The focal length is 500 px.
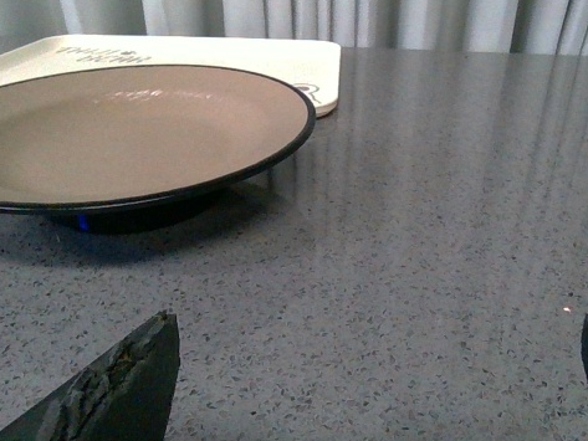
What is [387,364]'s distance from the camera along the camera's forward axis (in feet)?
0.630

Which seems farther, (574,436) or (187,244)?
(187,244)

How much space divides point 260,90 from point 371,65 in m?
0.305

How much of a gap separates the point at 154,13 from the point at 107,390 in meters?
0.714

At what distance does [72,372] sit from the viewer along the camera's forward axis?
0.195 meters

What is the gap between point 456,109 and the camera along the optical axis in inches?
18.19

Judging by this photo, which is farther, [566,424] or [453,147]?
[453,147]

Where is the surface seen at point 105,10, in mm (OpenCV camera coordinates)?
(-268, -300, 719)

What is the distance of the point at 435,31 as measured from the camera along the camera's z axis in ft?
2.236

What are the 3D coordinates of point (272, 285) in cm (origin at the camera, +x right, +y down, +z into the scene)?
(-1.0, 3.1, 23.7)

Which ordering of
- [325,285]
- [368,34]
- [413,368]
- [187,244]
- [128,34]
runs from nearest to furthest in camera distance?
[413,368] < [325,285] < [187,244] < [368,34] < [128,34]

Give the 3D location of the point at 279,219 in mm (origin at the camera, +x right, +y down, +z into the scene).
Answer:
(-8, -1, 291)

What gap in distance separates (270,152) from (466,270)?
11.6cm

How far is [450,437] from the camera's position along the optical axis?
0.163 metres

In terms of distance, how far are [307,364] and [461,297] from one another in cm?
8.1

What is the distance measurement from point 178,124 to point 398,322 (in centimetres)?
22.5

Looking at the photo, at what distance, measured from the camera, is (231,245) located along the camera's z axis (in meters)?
0.268

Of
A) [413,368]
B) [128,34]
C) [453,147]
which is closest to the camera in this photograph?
[413,368]

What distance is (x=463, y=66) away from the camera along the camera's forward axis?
605 mm

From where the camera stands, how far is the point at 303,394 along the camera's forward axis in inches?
7.14

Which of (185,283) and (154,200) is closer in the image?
(154,200)

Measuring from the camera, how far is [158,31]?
0.711 meters

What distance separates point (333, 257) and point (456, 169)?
0.474ft
